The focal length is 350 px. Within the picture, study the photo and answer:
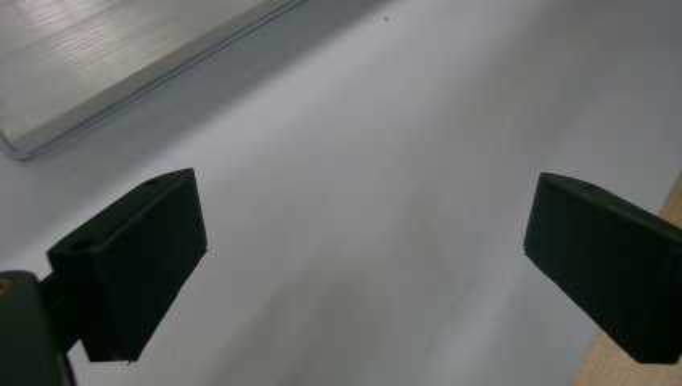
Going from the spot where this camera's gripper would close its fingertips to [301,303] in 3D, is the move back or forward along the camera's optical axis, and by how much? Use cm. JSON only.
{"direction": "forward", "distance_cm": 2.4}

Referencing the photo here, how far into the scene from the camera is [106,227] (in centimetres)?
6.6

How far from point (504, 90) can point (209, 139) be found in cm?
16.6

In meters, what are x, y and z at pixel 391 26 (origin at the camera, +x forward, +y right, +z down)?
(0.232, 0.034, -0.111)

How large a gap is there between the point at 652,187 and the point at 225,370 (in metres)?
0.205

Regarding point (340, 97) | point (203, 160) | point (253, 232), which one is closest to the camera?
point (253, 232)

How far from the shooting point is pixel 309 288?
13.9cm

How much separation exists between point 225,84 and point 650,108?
0.240m

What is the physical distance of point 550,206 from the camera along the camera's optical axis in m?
0.082

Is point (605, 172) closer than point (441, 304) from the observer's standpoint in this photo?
No

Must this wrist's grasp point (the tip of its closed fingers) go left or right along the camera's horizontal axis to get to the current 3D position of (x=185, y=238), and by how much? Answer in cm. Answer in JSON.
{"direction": "left", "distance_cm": 4.8}

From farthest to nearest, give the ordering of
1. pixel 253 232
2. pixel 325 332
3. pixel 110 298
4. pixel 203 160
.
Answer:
pixel 203 160, pixel 253 232, pixel 325 332, pixel 110 298

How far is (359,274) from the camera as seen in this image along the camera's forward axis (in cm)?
14.2

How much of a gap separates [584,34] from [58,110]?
312 mm

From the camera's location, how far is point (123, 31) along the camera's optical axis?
0.204m

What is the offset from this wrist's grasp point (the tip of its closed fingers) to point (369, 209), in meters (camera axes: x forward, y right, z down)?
(0.046, 0.003, 0.006)

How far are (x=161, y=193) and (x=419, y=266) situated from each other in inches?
4.02

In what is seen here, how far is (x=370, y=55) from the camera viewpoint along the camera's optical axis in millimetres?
216

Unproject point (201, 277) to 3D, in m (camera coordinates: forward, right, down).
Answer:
(0.141, -0.057, 0.034)

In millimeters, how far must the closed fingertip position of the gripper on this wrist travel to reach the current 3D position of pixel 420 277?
49

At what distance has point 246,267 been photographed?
0.144 metres

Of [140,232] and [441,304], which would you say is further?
[441,304]

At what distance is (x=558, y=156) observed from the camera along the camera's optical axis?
17.5cm

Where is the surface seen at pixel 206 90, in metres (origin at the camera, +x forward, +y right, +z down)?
(0.199, -0.077, -0.058)

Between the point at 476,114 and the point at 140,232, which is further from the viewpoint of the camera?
the point at 476,114

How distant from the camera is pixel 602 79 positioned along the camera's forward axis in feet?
0.675

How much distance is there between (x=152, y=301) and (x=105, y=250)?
1.7cm
